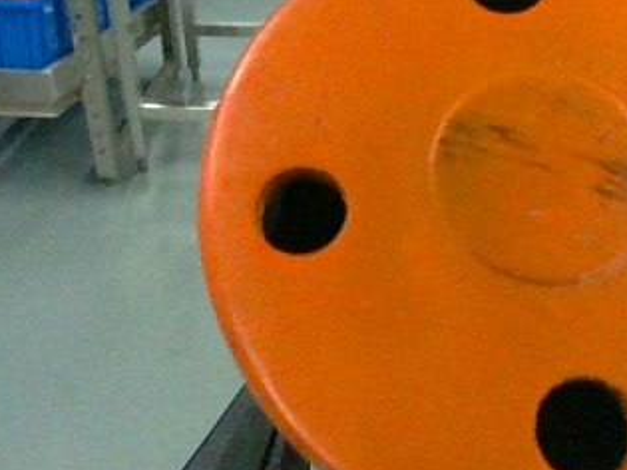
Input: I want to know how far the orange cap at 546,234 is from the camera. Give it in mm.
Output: 75 mm
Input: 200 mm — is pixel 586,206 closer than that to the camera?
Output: yes
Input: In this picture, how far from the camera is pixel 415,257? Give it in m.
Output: 0.077 m
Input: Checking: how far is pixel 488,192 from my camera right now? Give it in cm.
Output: 7.7 cm
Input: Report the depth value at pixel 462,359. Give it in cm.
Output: 7.4 cm
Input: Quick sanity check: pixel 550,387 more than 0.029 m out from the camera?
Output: yes
